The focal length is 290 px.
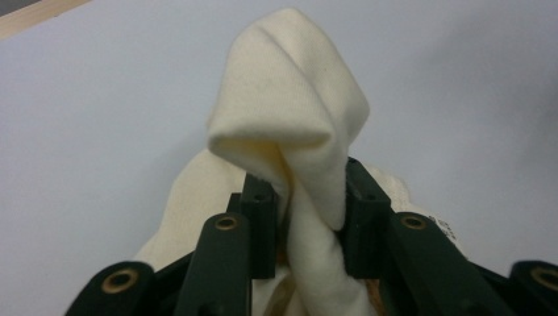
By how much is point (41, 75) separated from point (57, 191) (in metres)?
0.114

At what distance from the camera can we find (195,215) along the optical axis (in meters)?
0.118

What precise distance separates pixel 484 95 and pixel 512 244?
101 millimetres

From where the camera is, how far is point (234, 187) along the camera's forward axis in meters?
0.122

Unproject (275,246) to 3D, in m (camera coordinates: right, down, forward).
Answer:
(-0.001, 0.025, 0.081)

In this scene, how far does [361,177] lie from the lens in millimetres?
88

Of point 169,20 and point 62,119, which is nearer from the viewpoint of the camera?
point 62,119

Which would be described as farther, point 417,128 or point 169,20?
point 169,20

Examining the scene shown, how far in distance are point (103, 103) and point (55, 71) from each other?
61 millimetres

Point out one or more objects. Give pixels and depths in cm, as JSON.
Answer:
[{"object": "cloth", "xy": [290, 119], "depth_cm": 6.4}]

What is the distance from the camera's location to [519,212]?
0.462 ft

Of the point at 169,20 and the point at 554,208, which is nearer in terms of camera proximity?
the point at 554,208

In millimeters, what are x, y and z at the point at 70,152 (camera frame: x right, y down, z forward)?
(-126, -4, 172)

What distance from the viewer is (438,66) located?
0.204 metres

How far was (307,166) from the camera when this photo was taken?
69 millimetres

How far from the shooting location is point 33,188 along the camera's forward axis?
159mm

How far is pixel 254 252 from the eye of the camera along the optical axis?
0.076 m

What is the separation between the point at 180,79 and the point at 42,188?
0.107 metres
